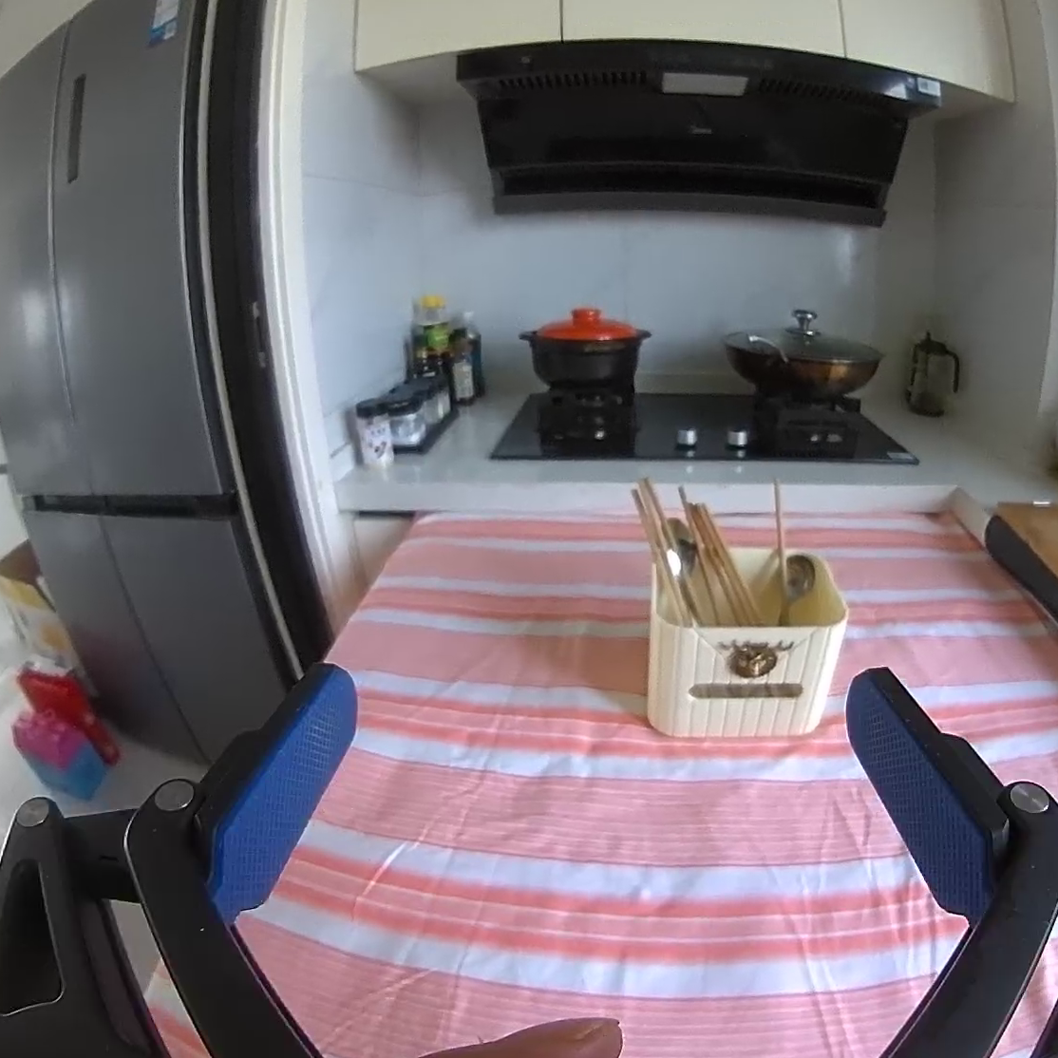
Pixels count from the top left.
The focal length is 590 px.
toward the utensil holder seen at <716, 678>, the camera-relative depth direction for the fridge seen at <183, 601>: closer
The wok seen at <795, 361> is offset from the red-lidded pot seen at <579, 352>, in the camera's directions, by 37 cm to the right, 3 cm down and 8 cm back.
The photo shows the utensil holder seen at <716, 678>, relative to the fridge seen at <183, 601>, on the right.
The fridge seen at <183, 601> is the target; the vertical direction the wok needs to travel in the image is down.
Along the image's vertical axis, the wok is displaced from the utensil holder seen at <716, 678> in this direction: up.
